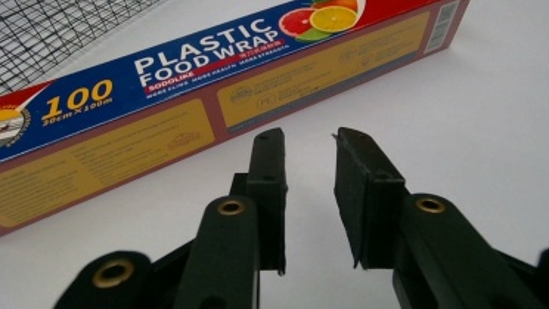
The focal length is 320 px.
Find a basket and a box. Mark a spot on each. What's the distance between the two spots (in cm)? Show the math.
Basket: at (52, 0), depth ≈ 34.7 cm
Box: at (68, 136), depth ≈ 15.8 cm
Gap in the image plane ≈ 20.5 cm
Depth gap = 34.7 − 15.8 = 18.9 cm
Total distance = √(gap in the image plane² + depth gap²) = √(20.5² + 18.9²) = 27.9 cm
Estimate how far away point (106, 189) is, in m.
0.195
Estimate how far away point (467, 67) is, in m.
0.260
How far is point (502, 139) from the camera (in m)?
0.214
